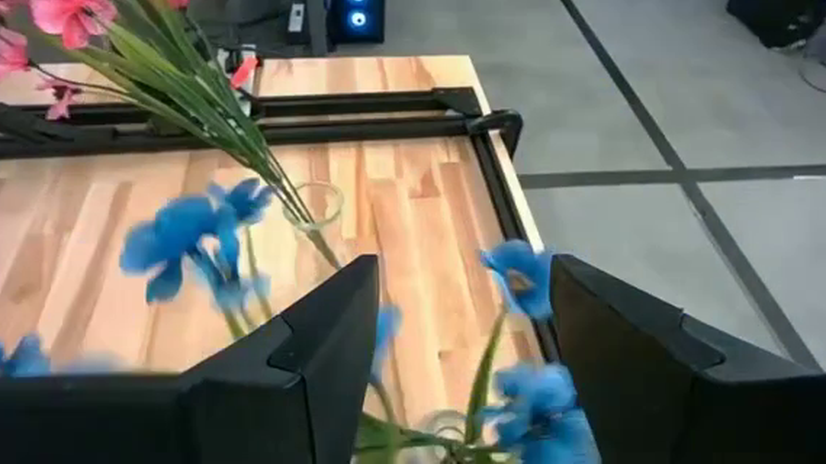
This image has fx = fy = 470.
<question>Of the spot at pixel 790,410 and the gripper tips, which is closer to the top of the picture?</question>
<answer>the gripper tips</answer>
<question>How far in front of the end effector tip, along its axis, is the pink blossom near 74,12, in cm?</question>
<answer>11.8 centimetres</answer>
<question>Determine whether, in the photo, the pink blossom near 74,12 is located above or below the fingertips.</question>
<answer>above</answer>
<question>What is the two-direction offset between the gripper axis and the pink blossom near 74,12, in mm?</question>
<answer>163 millimetres left; 60 millimetres up</answer>
